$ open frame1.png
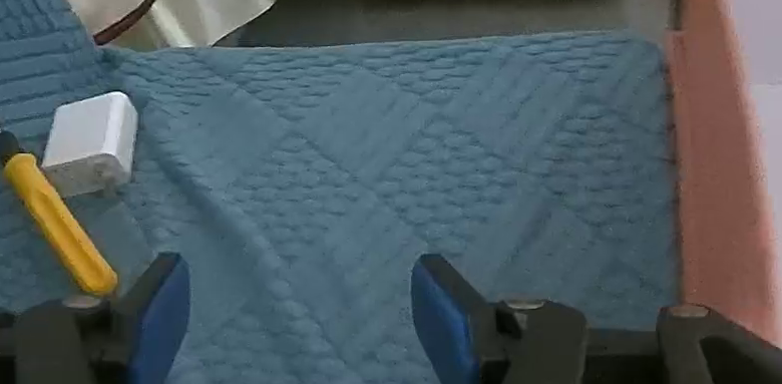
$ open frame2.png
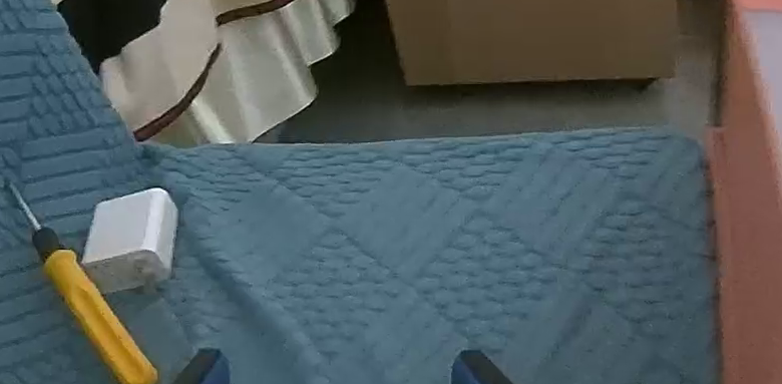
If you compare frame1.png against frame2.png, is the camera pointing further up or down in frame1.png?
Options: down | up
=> down
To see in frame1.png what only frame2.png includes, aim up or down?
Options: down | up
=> up
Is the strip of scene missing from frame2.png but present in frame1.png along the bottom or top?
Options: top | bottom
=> bottom
